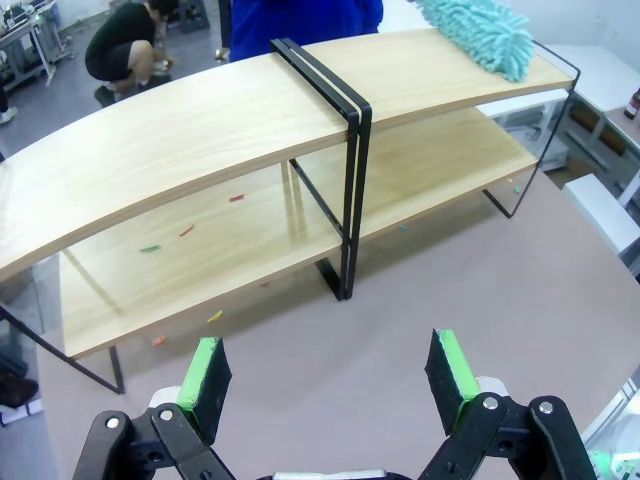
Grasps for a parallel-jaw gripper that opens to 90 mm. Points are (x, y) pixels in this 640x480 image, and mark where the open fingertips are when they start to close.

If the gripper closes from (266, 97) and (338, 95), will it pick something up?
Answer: No

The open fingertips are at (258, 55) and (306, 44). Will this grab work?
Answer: No

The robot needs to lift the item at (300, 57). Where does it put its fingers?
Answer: [[292, 90], [346, 74]]

